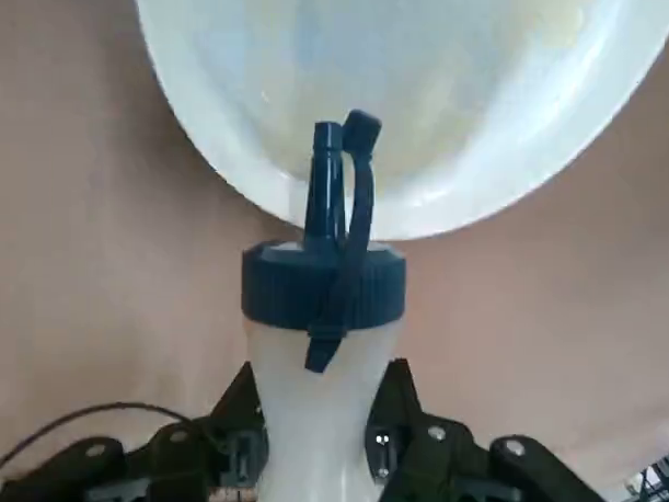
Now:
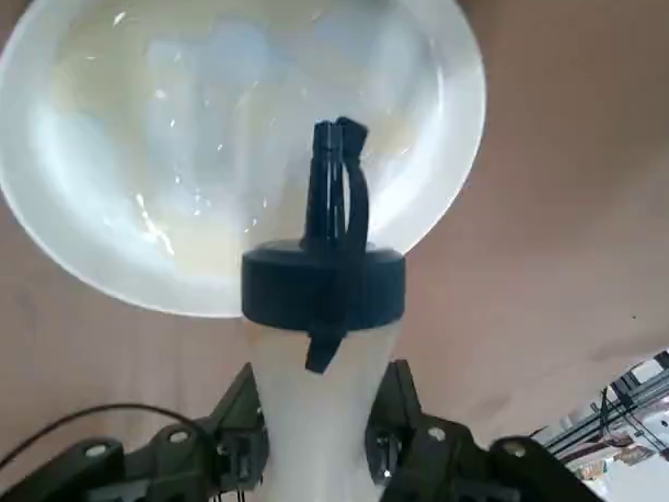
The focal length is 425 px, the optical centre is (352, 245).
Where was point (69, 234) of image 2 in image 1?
[180, 57]
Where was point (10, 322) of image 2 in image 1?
[70, 207]
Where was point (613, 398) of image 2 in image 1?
[655, 480]
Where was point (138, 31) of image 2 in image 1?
out of view
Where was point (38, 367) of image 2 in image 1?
[84, 285]
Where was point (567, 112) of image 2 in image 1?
out of view
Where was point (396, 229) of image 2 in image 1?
[537, 148]
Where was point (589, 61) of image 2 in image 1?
out of view
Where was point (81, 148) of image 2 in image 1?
out of view
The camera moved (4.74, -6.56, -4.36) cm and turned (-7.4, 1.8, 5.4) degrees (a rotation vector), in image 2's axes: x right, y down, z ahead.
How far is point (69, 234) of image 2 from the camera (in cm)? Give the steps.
Same point in image 1: (180, 57)
Lens distortion: small
With the camera's turn undone = (180, 57) rotated by (7.4, -1.8, -5.4) degrees = (131, 3)
Parallax in y = 3 - 234 = -231 px
Pixels from centre = 3 - 245 = -242 px
Depth = (focal length · move down - pixels from centre · move ahead) / parallax = (425 · (-6.56) - (-242) · (-4.36)) / (-231) = (-2788 - 1055.12) / (-231) = -3843.12 / (-231) = 16.6 cm
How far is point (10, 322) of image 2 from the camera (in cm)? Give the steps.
Same point in image 1: (70, 207)
Lens distortion: small
With the camera's turn undone = (70, 207) rotated by (7.4, -1.8, -5.4) degrees = (40, 178)
Parallax in y = 178 - 322 = -144 px
Pixels from centre = 178 - 245 = -67 px
Depth = (focal length · move down - pixels from centre · move ahead) / parallax = (425 · (-6.56) - (-67) · (-4.36)) / (-144) = (-2788 - 292.12) / (-144) = -3080.12 / (-144) = 21.4 cm
